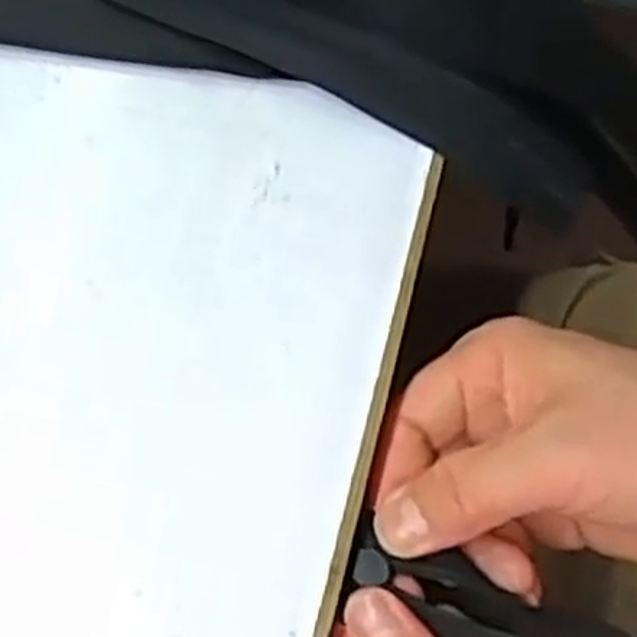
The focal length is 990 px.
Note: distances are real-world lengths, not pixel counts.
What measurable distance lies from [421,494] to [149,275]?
10.7 cm

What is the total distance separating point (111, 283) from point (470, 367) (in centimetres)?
11.7

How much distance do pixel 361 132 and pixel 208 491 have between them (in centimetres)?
12.9

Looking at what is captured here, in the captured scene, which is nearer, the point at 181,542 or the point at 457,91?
the point at 181,542

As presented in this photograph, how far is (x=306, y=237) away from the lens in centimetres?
33.5

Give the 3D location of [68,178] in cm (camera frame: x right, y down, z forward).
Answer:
(-8.5, -4.7, 33.0)

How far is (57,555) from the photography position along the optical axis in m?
0.296

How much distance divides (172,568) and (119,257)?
9.7 cm

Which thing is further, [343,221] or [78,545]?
[343,221]

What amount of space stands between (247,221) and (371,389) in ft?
0.222

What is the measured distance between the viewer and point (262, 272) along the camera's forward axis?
13.07 inches

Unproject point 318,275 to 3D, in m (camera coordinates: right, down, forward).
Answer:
(-0.001, -0.015, 0.334)

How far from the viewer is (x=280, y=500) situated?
30.8 cm

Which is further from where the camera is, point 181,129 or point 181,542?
point 181,129

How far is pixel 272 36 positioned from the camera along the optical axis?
341 millimetres

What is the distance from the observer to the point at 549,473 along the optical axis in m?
0.289

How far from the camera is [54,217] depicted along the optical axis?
32.7 cm

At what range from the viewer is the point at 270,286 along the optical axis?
331mm

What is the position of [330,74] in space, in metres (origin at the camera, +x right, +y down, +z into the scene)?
(0.004, -0.084, 0.339)

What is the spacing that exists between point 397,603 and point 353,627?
1.4 centimetres

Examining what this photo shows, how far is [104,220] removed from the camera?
327 millimetres
